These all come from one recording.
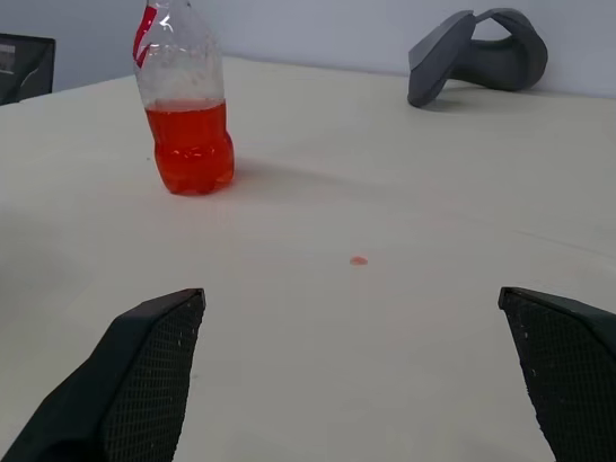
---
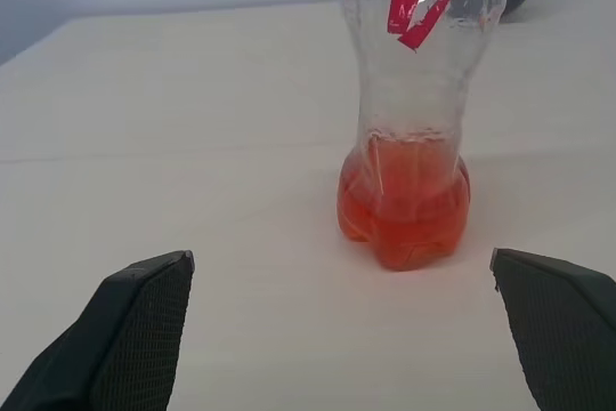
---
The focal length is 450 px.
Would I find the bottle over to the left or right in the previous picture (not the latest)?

Left

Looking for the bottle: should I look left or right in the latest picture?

Right

